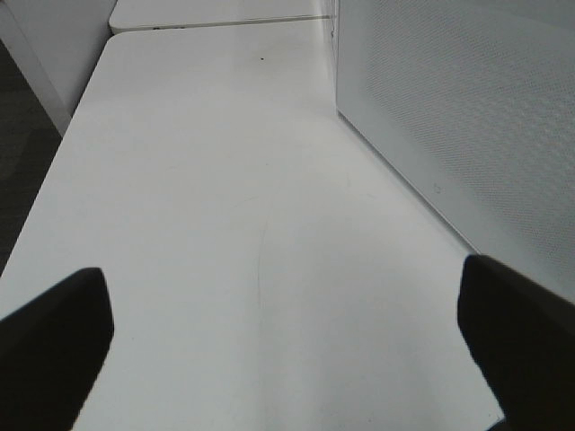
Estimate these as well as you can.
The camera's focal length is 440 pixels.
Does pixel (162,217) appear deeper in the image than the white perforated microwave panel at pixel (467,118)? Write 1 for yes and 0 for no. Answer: 1
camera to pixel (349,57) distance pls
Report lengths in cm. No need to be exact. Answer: 47 centimeters
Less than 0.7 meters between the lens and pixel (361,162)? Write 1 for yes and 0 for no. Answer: 1
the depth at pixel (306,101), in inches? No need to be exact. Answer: 23 inches
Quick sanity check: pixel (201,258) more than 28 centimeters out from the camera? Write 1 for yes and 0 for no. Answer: 1
